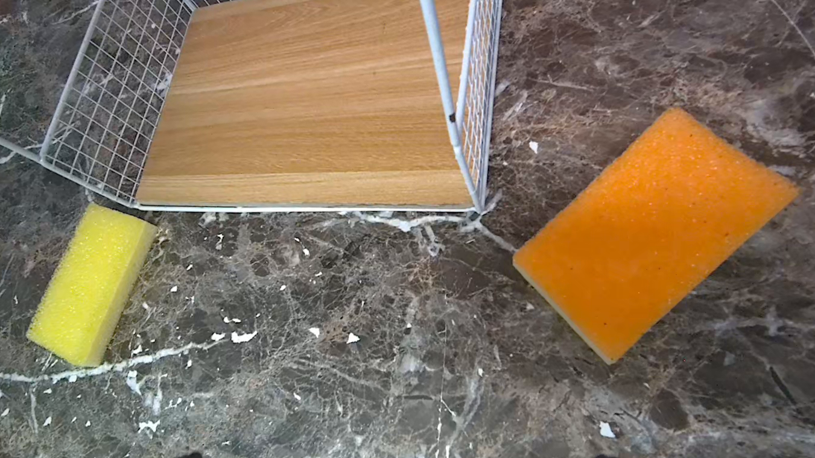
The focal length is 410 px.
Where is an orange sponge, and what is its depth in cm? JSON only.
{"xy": [672, 207], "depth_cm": 20.7}
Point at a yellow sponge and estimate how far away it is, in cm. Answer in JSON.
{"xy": [81, 305], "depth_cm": 32.7}
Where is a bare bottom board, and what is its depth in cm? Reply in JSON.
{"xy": [303, 117], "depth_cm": 31.3}
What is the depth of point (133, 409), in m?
0.31
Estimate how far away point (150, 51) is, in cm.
42.5
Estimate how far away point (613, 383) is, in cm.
21.2
